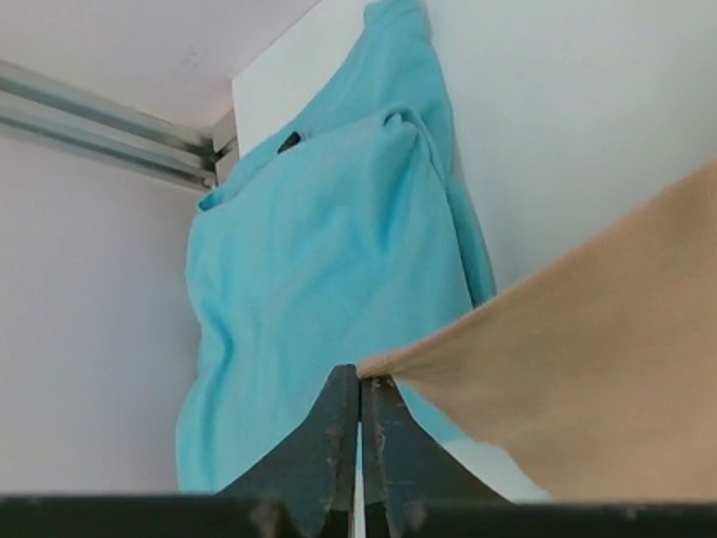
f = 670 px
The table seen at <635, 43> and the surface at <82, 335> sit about thirty-two centimetres from each other.
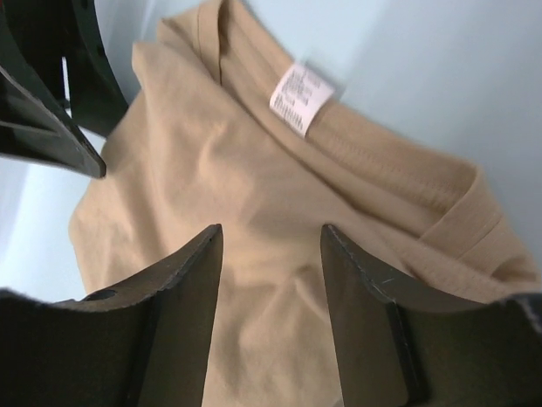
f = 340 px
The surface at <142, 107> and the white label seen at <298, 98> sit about twelve centimetres from each other.
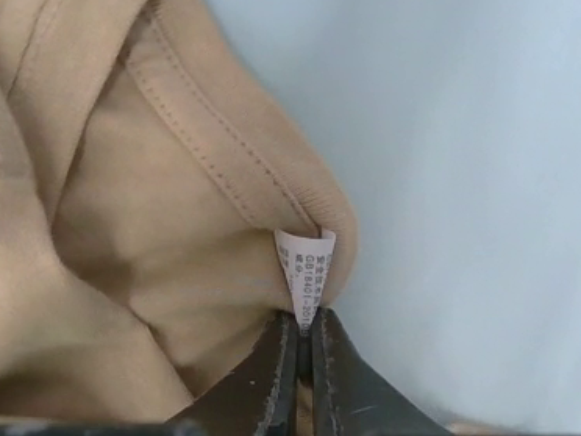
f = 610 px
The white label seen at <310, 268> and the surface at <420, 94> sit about five centimetres from each other.
